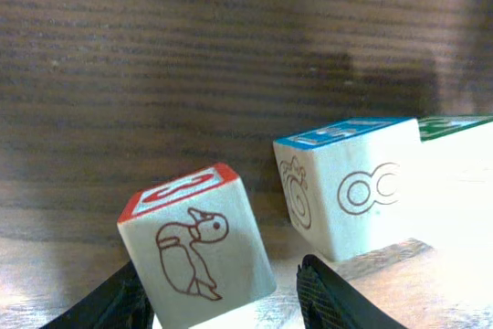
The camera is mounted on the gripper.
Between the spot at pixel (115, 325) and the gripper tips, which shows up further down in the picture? The spot at pixel (115, 325)
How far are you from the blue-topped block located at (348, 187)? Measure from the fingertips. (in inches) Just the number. 1.9
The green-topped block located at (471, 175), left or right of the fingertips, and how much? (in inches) right by 2.7
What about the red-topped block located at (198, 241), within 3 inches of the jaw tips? Yes
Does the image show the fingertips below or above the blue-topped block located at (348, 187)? Below
